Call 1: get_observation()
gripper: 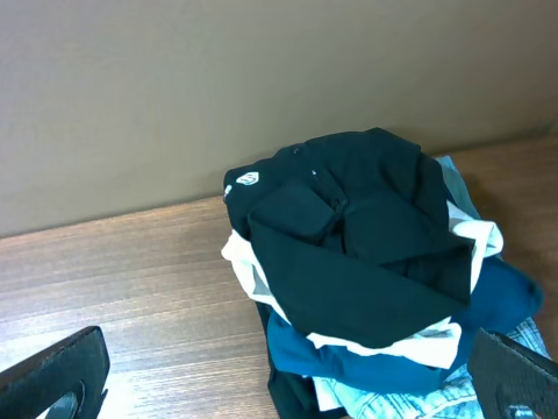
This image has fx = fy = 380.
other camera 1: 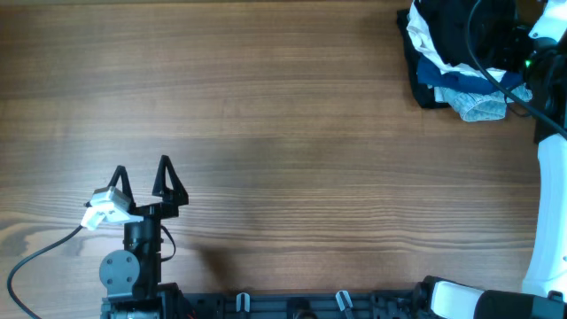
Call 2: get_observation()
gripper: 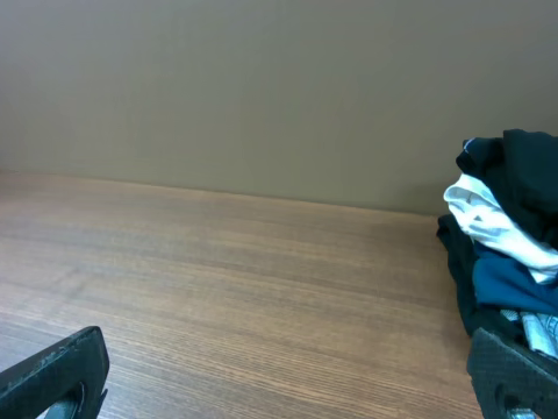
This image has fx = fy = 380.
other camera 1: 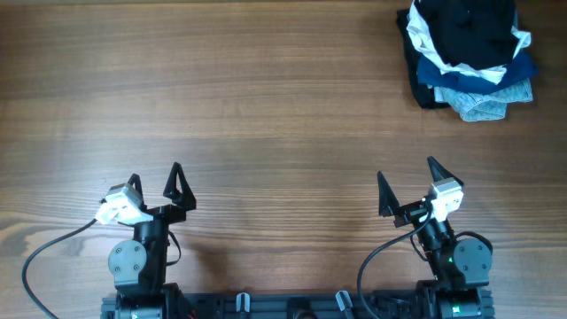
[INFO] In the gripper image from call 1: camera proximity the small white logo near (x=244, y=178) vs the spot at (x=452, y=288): the spot at (x=452, y=288)
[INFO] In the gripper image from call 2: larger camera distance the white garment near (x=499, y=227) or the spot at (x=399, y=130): the spot at (x=399, y=130)
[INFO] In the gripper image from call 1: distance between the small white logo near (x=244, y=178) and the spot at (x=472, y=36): 29 cm
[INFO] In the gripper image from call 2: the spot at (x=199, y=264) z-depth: 49 cm
